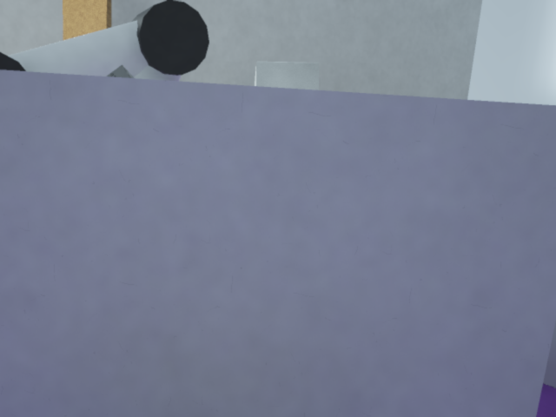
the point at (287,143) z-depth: 25.7 cm
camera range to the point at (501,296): 27.8 cm
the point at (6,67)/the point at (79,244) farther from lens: the point at (6,67)
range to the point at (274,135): 25.6 cm
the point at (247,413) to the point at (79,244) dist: 13.6 cm
